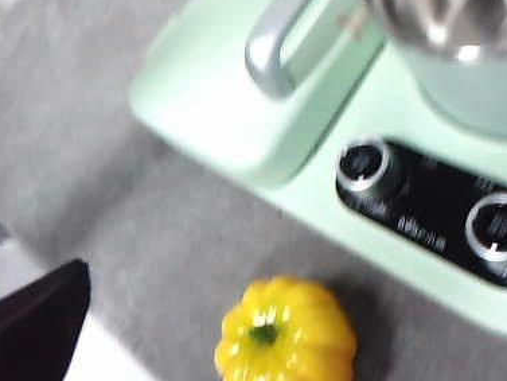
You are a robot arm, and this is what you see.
Query: Say whether the glossy yellow ribbed pumpkin at (287, 349) is less than 500mm from the pincer tips.
Result: yes
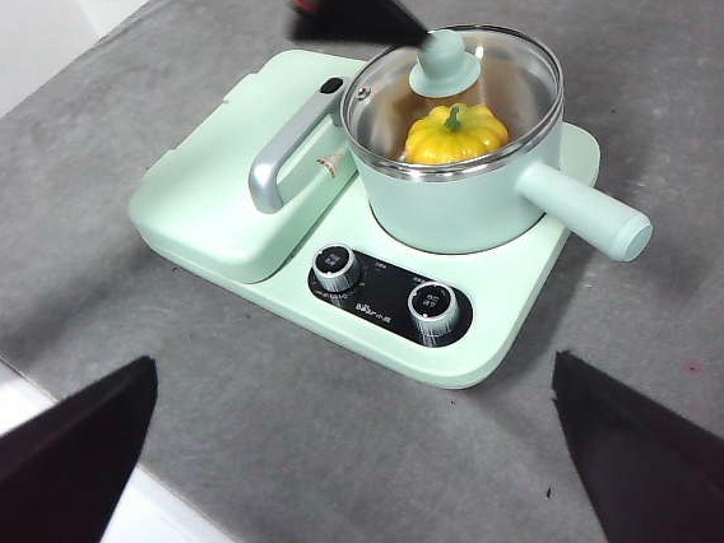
Query: Say whether the mint-green knob at (448, 70) is less than 600mm from the pincer tips.
Result: yes
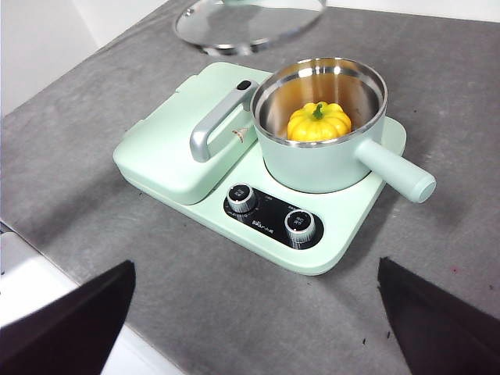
Query: Say whether the long side handle at (242, 93) is less than 820mm from the pincer tips.
Result: yes
